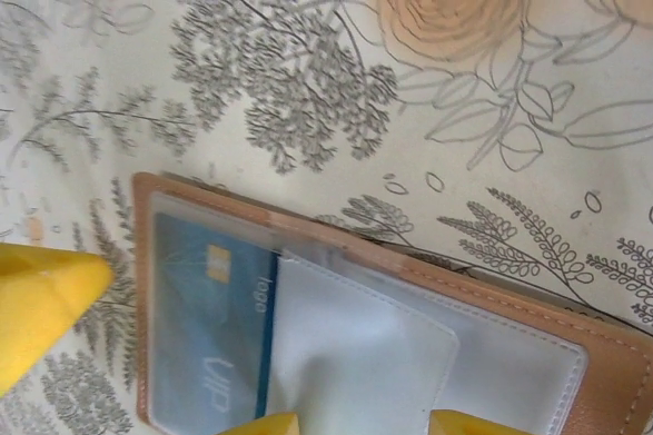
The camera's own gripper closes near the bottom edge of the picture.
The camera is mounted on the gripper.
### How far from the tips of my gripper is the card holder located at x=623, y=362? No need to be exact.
Around 6 centimeters to the card holder located at x=623, y=362.

